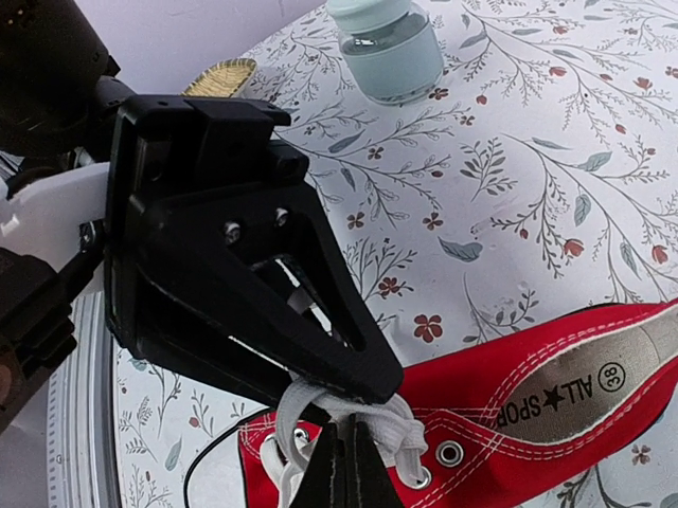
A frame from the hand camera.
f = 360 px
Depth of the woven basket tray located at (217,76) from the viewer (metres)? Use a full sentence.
Seen from the camera, the woven basket tray located at (217,76) lies at a depth of 0.469 m.

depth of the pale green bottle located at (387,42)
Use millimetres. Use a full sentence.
From the lens, the pale green bottle located at (387,42) is about 238 mm away.

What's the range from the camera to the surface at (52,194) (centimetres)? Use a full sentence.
Seen from the camera, the surface at (52,194) lies at a depth of 7.8 cm.

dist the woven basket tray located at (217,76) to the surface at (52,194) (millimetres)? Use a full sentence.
In the real scene, the woven basket tray located at (217,76) and the surface at (52,194) are separated by 470 mm, point to point.

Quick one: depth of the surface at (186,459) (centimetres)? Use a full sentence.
The surface at (186,459) appears at a camera distance of 20.9 cm.

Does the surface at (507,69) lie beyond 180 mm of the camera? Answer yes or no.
Yes.

